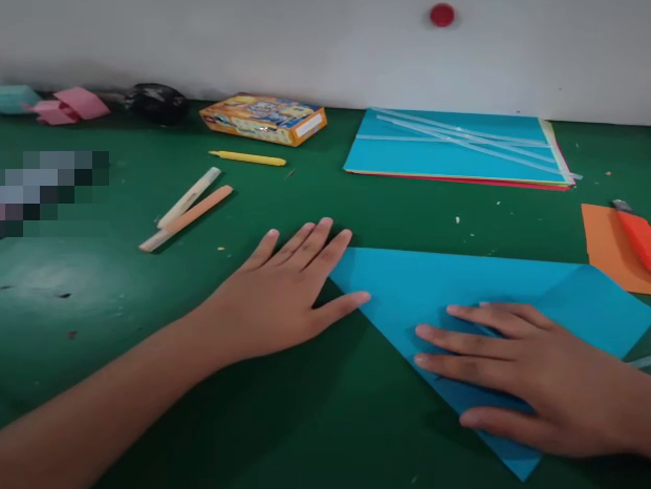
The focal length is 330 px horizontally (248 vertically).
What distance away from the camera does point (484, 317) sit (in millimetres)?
268

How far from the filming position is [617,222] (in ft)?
1.043

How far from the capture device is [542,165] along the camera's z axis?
388mm

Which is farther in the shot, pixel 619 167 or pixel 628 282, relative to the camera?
pixel 619 167

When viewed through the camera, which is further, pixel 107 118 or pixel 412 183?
pixel 107 118

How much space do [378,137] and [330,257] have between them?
0.863 feet

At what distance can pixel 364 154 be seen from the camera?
0.452 metres

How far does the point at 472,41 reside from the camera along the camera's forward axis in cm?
43.4

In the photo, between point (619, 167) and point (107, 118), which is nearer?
point (619, 167)

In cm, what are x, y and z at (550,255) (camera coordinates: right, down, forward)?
(23.3, 2.0, 31.5)

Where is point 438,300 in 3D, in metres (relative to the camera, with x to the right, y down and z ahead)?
(0.103, 0.070, 0.310)

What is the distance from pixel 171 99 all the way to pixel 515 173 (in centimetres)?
51.6

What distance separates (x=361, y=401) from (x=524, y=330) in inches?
5.56

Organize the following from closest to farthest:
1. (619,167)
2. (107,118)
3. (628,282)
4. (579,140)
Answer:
(628,282), (619,167), (579,140), (107,118)

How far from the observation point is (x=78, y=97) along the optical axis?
578mm

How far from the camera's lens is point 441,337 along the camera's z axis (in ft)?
0.907

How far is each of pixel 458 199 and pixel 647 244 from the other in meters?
0.214

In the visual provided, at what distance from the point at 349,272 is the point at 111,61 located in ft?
2.131

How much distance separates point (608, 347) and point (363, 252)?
0.245 metres

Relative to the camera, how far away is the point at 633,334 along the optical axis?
252 mm

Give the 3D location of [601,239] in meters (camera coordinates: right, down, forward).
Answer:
(0.302, 0.000, 0.313)

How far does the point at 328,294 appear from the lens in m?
0.337

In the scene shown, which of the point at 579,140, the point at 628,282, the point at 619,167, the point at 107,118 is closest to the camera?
the point at 628,282
